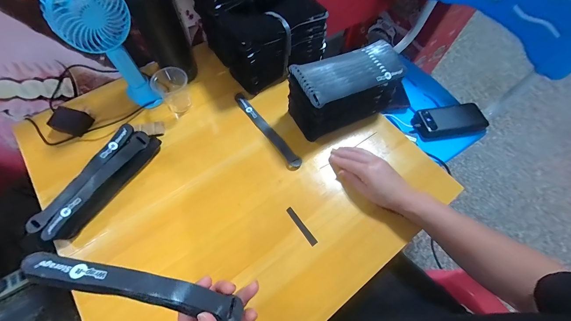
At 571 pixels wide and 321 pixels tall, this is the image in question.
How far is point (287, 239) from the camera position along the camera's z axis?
40.2 cm

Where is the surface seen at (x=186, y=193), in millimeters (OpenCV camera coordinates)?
(-171, 56, 432)

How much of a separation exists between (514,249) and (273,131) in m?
0.41

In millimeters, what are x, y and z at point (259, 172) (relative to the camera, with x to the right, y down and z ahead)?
(-45, 21, 443)

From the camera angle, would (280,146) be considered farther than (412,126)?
No

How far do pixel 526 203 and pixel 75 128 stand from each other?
1792 mm

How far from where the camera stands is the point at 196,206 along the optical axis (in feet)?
1.39

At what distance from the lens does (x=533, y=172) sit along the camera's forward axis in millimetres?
1375

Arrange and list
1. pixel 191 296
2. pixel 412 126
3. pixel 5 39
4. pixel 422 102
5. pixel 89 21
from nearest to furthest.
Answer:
1. pixel 191 296
2. pixel 89 21
3. pixel 5 39
4. pixel 412 126
5. pixel 422 102

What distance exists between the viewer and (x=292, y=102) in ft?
1.56

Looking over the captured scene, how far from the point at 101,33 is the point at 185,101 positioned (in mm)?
167

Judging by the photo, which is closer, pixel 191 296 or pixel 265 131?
pixel 191 296

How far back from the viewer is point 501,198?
1.19 m

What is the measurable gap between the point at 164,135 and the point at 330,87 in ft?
1.06

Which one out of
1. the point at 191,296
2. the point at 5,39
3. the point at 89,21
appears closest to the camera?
the point at 191,296

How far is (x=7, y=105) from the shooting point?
0.51 m

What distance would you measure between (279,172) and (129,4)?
1.224 feet

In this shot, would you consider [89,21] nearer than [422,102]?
Yes

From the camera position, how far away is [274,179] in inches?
17.39

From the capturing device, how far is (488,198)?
1.16 m

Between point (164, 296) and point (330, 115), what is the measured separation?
0.38 meters

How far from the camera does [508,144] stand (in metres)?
1.40

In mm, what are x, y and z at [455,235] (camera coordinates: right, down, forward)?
(254, 113, 375)
